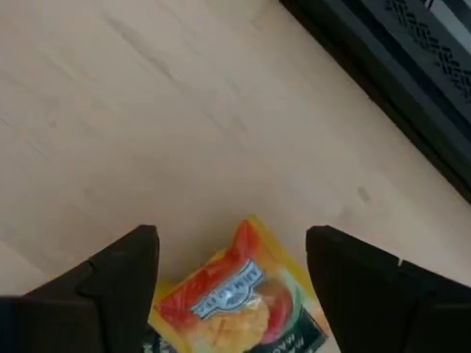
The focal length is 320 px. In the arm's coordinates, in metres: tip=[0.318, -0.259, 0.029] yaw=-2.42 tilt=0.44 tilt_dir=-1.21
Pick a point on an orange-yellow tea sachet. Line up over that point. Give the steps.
Orange-yellow tea sachet: pixel (235, 293)
Where the gripper would land: (215, 224)
Offset right in the image ≈ 0.006 m
Offset up in the image ≈ -0.027 m
Image right, in the arm's axes = (cos(yaw), sin(yaw)) = (cos(-2.42), sin(-2.42)) = (-0.751, -0.661)
Image up, in the arm's axes = (-sin(yaw), cos(yaw)) = (0.661, -0.751)
Move = offset right * image right + offset up * image up = 0.006 * (-0.751, -0.661) + (-0.027) * (0.661, -0.751) = (-0.022, 0.016) m
Target = tip + move = (0.318, -0.259) + (-0.022, 0.016) = (0.296, -0.243) m
Distance to move = sqrt((-0.022)^2 + 0.016^2) = 0.027 m
Lined up before moving (within 0.02 m)? 0.027 >= 0.02, so no
